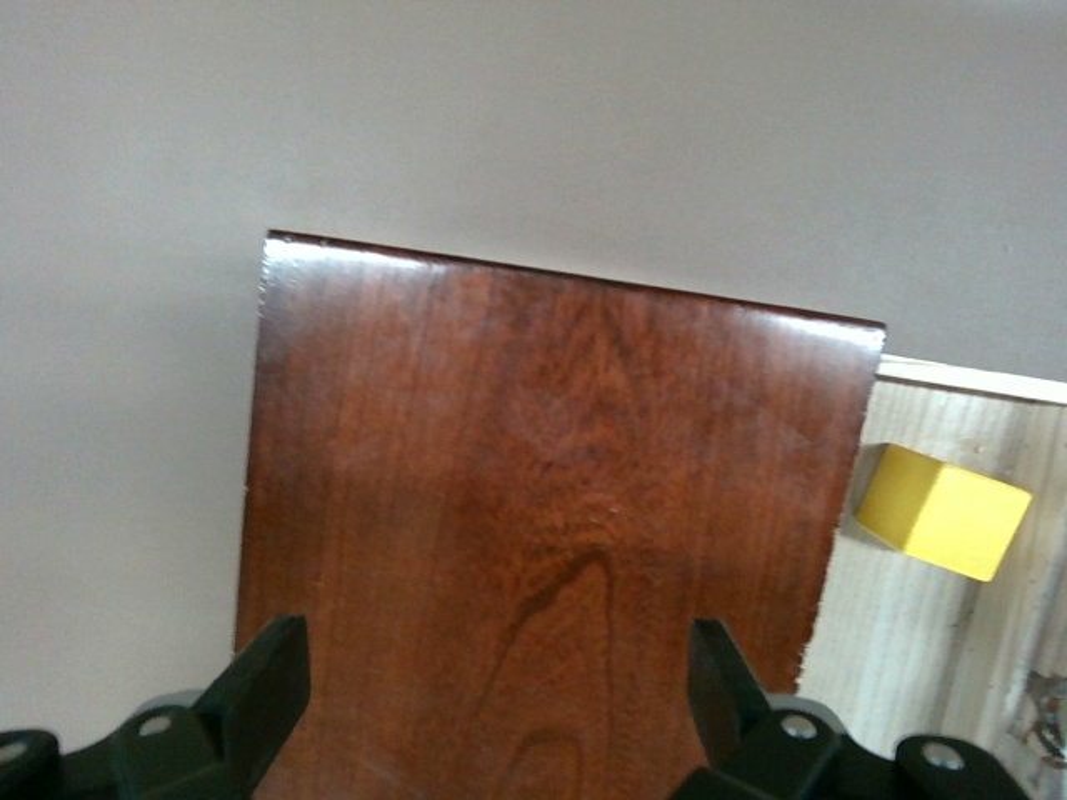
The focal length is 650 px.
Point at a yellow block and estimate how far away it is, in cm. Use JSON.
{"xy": [954, 517], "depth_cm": 31.1}
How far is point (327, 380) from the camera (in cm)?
27.6
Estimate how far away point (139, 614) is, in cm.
53.2
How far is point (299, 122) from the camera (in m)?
0.465
